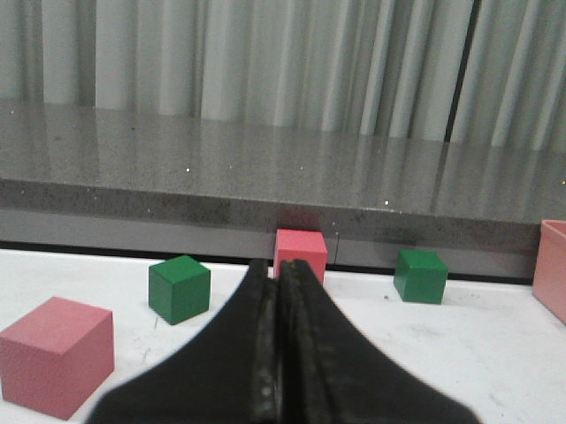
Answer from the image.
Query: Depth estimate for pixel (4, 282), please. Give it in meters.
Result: Around 0.497 m
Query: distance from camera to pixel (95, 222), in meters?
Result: Around 0.571 m
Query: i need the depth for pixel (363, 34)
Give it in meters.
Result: Around 1.130 m
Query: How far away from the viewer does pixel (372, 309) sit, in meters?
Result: Around 0.516 m
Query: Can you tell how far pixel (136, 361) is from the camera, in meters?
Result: Around 0.390 m
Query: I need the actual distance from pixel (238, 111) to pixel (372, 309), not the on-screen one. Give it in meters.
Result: Around 0.787 m
